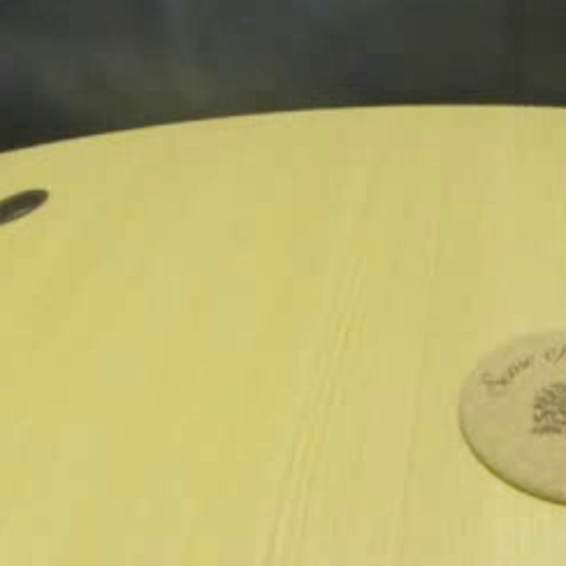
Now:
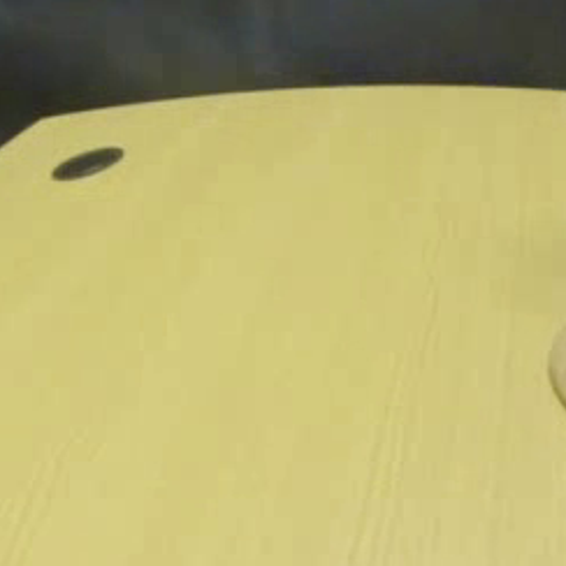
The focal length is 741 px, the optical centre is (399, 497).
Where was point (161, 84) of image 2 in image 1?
[89, 117]
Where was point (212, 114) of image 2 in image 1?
[137, 147]
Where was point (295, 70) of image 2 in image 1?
[220, 97]
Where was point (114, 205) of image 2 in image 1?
[41, 248]
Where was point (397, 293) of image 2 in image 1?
[348, 333]
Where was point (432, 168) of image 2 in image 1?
[371, 195]
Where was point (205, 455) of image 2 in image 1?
[162, 524]
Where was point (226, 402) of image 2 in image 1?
[178, 463]
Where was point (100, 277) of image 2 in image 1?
[33, 329]
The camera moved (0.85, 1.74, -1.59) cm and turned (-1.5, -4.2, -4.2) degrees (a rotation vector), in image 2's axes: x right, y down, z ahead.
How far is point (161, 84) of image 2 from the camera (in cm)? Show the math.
Same point in image 1: (89, 117)
Lens distortion: too large to triangulate
Depth by eye ≈ 64.3 cm
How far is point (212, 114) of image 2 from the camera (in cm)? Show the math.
Same point in image 1: (137, 147)
Lens distortion: too large to triangulate
Depth by eye ≈ 55.2 cm
